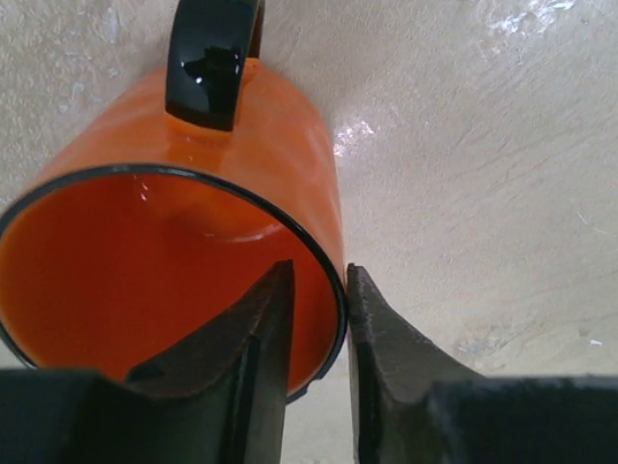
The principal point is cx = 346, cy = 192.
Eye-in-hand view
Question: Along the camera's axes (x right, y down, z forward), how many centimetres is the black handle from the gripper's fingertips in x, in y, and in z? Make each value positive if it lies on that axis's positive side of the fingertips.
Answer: (-1.7, -5.8, -5.1)

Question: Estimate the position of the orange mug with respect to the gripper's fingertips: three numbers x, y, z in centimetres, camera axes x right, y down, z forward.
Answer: (-5.6, -2.2, 4.8)

